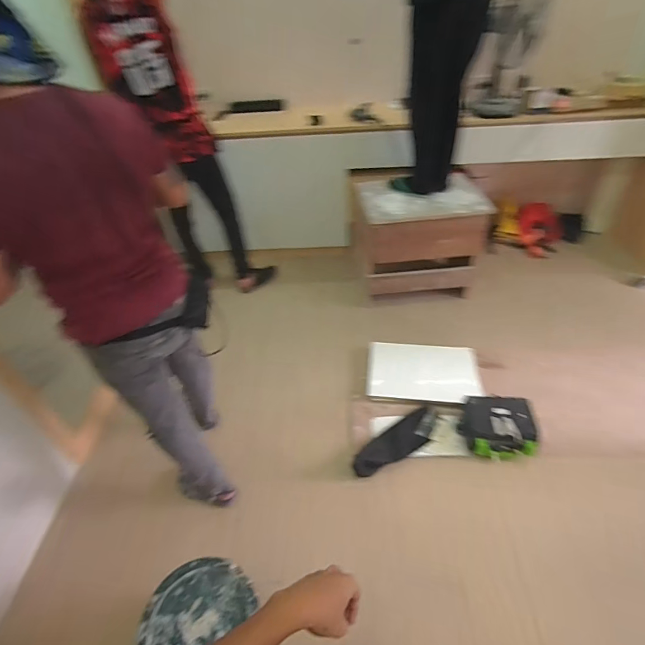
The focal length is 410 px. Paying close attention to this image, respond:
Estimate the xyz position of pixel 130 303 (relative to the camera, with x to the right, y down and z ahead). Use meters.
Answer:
(-0.515, -0.052, 1.099)

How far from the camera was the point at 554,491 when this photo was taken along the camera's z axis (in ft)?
5.028

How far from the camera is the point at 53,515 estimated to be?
162.7 cm

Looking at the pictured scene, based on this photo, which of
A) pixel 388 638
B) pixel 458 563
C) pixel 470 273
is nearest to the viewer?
pixel 388 638

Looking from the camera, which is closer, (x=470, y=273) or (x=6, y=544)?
(x=6, y=544)

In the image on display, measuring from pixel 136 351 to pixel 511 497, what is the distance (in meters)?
1.412

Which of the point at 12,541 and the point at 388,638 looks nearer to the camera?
the point at 388,638

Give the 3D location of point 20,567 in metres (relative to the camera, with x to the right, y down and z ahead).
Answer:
(-1.120, 0.911, 1.524)

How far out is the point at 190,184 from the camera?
86.77 inches

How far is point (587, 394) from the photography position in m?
1.840

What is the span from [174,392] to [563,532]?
4.710 ft

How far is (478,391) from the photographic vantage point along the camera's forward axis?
1.859 meters

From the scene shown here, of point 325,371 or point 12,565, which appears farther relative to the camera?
point 325,371

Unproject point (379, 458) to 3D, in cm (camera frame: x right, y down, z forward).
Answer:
(23.6, 56.1, 169.1)

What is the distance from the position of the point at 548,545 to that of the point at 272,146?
88.04 inches

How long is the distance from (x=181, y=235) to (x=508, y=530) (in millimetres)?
2143

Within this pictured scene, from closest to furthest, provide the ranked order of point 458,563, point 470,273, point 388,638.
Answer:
point 388,638 → point 458,563 → point 470,273

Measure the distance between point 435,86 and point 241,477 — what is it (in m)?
1.939

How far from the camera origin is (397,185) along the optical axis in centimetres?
228.5

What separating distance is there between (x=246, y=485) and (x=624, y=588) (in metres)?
1.339

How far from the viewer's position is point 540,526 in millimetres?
1469

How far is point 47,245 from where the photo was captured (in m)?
0.924

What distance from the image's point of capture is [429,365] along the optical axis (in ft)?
6.363
